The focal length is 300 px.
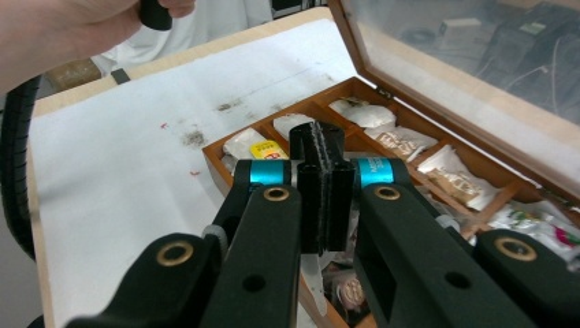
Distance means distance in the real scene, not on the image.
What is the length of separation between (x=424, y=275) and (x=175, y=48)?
1.755m

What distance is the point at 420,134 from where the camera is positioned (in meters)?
0.288

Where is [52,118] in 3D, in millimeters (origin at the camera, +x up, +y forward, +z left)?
(60, 391, 315)

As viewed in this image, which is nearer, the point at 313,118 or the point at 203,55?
the point at 313,118

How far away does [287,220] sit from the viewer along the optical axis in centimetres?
6.7

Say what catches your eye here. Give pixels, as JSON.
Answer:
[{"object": "thin pale strip", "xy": [311, 276]}]

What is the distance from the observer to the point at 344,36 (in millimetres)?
294

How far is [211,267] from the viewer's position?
0.061 metres

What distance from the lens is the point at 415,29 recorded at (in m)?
0.202

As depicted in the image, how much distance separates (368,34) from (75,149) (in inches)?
13.75

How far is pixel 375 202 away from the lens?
0.239ft

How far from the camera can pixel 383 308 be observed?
7.1cm

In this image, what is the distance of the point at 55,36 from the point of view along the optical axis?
0.552 ft

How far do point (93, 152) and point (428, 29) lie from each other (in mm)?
363

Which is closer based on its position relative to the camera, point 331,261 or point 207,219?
point 331,261

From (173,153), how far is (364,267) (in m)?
0.305

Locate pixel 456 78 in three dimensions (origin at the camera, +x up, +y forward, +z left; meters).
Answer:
(0.060, 0.209, -0.117)

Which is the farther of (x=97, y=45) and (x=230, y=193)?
(x=97, y=45)
